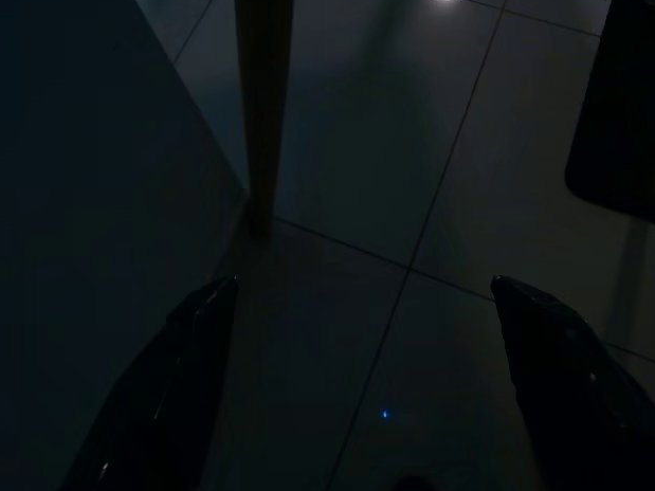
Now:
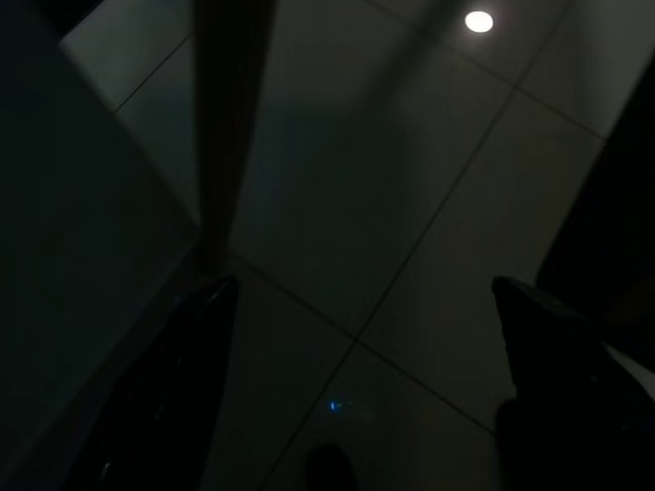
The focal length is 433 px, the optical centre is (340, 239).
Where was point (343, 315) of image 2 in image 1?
[392, 247]
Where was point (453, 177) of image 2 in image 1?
[463, 104]
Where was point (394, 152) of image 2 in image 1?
[403, 95]
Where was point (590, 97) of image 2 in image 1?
[576, 1]
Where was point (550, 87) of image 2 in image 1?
[535, 1]
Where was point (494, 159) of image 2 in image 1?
[497, 79]
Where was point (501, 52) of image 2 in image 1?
out of view
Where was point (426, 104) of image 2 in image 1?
[422, 44]
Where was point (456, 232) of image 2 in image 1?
[478, 151]
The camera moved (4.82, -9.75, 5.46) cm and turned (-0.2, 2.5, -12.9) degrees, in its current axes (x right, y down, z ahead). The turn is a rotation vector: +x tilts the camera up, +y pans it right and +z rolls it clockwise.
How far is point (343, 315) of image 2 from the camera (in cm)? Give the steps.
Same point in image 1: (392, 247)
Lens distortion: small
Without the rotation = (392, 247) rotated by (0.2, -2.5, 12.9) degrees = (370, 255)
Disparity in y = 255 - 315 = -60 px
Pixels from centre = 255 - 239 = 16 px
Depth = (focal length * move down - pixels from centre * move ahead) / disparity = (433 * (-9.75) - 16 * 5.46) / (-60) = (-4221.75 - 87.36) / (-60) = -4309.11 / (-60) = 71.8 cm
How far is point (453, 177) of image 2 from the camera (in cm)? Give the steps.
Same point in image 1: (463, 104)
Lens distortion: small
Without the rotation = (463, 104) rotated by (0.2, -2.5, 12.9) degrees = (470, 132)
Disparity in y = 132 - 177 = -45 px
Pixels from centre = 132 - 239 = -107 px
Depth = (focal length * move down - pixels from centre * move ahead) / disparity = (433 * (-9.75) - (-107) * 5.46) / (-45) = (-4221.75 - (-584.22)) / (-45) = -3637.53 / (-45) = 80.8 cm
